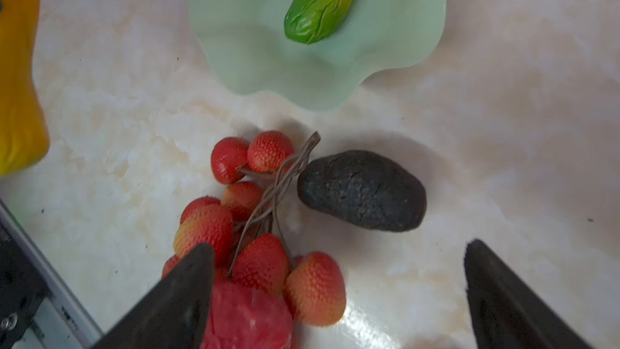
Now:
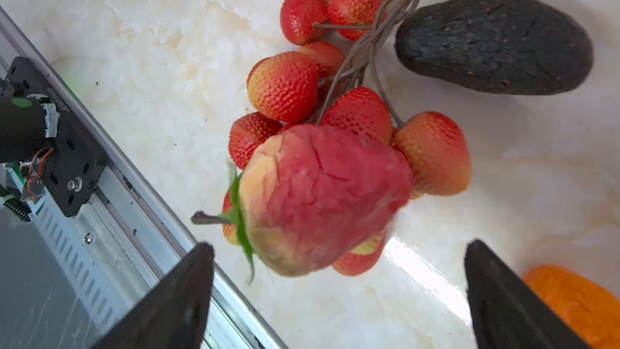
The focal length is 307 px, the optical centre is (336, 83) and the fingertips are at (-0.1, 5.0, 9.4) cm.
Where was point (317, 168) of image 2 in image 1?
[210, 330]
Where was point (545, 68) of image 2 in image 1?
[390, 218]
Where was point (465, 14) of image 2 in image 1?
[337, 175]
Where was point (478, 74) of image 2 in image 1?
[350, 220]
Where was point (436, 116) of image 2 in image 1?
[318, 258]
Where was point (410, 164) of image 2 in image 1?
[292, 308]
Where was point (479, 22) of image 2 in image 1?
[345, 183]
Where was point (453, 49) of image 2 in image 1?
[332, 201]
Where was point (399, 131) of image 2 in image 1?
[290, 274]
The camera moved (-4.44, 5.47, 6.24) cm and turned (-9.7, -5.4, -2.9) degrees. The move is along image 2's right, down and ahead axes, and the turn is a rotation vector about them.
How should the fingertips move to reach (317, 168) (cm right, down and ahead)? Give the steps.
Match in image 1: (210, 330)
Lens distortion: small, but non-square pixels can throw off triangulation
Depth: about 10.6 cm
Right of the camera = (x - centre x) * depth / focal length = (317 - 336) * 10.6 / 307 = -0.7 cm
Down from the camera = (y - centre y) * depth / focal length = (168 - 83) * 10.6 / 307 = 2.9 cm
From the fingertips = (right, down, depth) - fingertips = (-0.7, 2.9, 10.6) - (-0.1, 5.0, 9.4) = (-0.6, -2.1, 1.2) cm
Between the fingers? no
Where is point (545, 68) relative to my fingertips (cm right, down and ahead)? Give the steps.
Match in image 1: (390, 218)
Lens distortion: small
With the camera's turn undone = (390, 218) rotated by (9.7, 5.4, 2.9) degrees = (411, 165)
Parallax in x = 411 - 545 = -134 px
Pixels from centre = 411 - 336 = 75 px
Depth = (focal length * move right - pixels from centre * move ahead) / parallax = (307 * (-4.44) - 75 * 6.24) / (-134) = (-1363.08 - 468) / (-134) = -1831.08 / (-134) = 13.7 cm
Right of the camera = (x - centre x) * depth / focal length = (545 - 336) * 13.7 / 307 = 9.3 cm
Down from the camera = (y - centre y) * depth / focal length = (68 - 83) * 13.7 / 307 = -0.7 cm
From the fingertips = (right, down, depth) - fingertips = (9.3, -0.7, 13.7) - (-0.1, 5.0, 9.4) = (9.4, -5.7, 4.3) cm
Between the fingers? no
